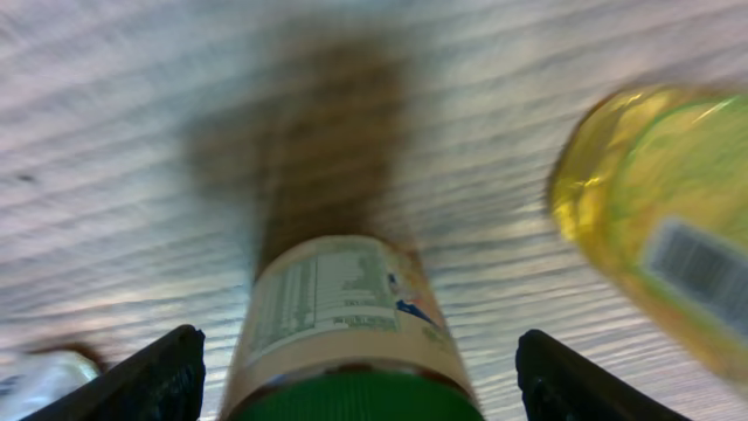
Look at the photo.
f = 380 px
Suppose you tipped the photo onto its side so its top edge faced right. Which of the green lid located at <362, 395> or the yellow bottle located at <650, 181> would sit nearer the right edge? the yellow bottle
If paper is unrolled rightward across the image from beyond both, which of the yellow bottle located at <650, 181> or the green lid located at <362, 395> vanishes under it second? the yellow bottle
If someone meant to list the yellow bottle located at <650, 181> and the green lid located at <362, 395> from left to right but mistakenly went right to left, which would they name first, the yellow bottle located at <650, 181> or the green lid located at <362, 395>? the yellow bottle
